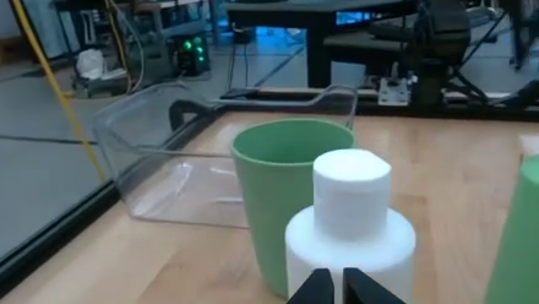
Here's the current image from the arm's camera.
the depth move for the white bottle to reach the green cup, relative to the camera, is farther
Horizontally, the gripper falls on this side of the green cup in the photo: right
